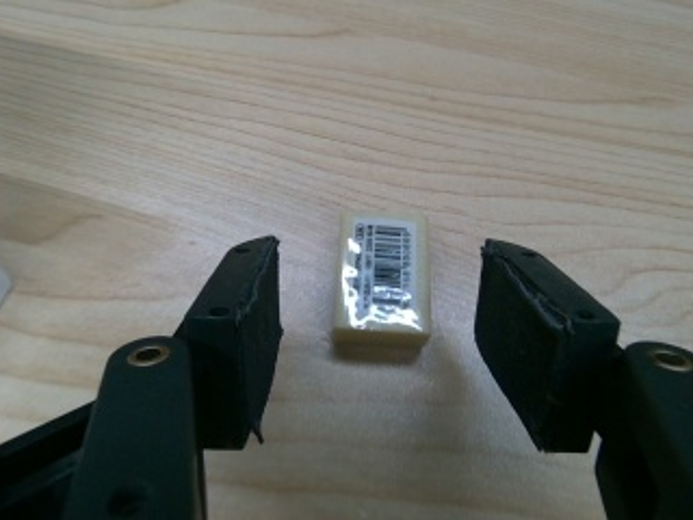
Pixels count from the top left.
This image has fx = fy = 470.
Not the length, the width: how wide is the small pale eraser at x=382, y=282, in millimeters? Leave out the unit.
21
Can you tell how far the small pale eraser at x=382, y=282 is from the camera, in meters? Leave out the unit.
0.111
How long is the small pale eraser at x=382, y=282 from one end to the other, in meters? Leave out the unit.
0.033
